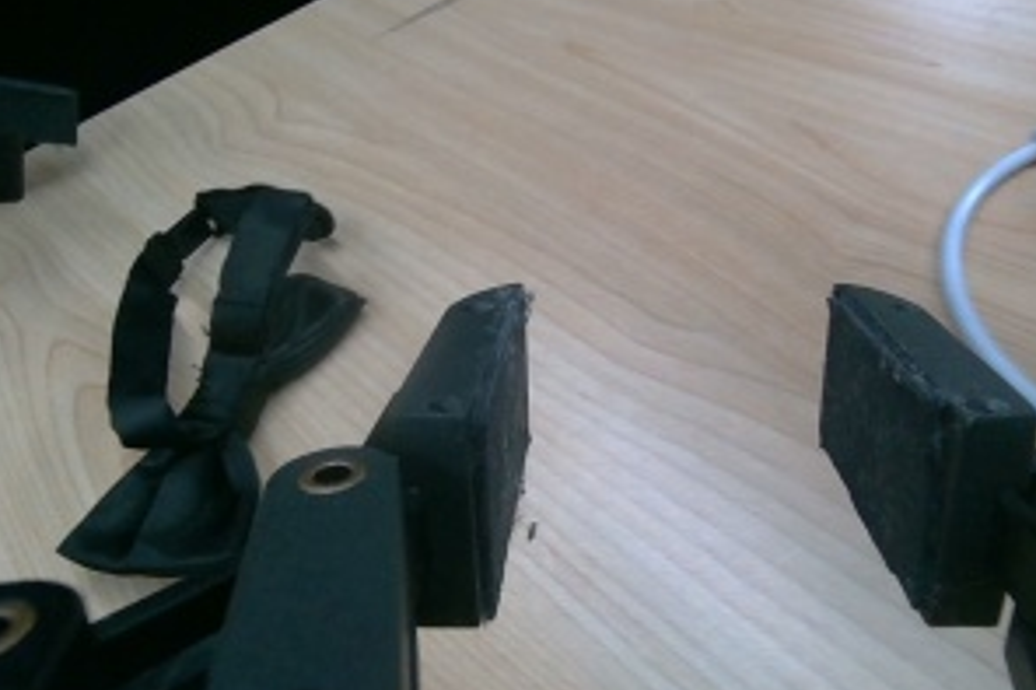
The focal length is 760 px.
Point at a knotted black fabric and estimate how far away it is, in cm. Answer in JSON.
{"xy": [162, 527], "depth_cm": 17.7}
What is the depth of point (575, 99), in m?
0.30
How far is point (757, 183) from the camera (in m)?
0.25
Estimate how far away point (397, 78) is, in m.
0.33
